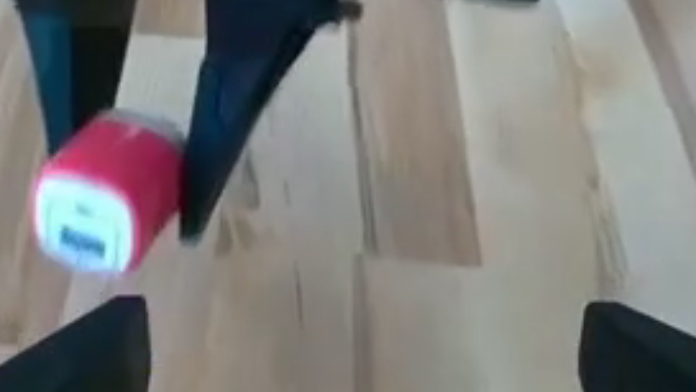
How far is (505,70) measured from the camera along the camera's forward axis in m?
0.350

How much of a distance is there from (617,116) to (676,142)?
24 mm

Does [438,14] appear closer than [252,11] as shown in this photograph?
No

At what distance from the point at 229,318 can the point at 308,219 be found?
0.048 m

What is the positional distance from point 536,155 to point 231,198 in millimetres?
118

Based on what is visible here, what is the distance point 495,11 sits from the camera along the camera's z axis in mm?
377

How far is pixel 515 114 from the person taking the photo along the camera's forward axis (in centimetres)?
33.4

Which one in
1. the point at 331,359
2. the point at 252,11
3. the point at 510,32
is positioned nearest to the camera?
the point at 252,11

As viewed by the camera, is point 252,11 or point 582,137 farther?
point 582,137

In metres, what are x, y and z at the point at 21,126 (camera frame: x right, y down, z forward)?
(-0.117, -0.025, 0.290)

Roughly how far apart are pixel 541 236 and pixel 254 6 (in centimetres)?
15.0

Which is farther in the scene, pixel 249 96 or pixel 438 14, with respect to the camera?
pixel 438 14

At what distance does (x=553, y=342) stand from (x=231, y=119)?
0.129 metres

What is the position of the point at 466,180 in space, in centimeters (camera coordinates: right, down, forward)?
(4.2, -0.6, 30.5)

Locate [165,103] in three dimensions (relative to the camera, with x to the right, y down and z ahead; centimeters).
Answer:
(-6.9, -3.5, 30.8)

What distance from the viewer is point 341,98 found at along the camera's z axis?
32.4 centimetres

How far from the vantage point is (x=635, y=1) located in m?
0.397

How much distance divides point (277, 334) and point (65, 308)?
0.213 ft

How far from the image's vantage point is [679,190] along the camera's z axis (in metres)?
0.319

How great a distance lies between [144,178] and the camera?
200 millimetres

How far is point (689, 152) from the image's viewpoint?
33.4 centimetres

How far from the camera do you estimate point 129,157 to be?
20.1 centimetres

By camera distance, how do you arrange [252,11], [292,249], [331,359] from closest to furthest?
[252,11] < [331,359] < [292,249]
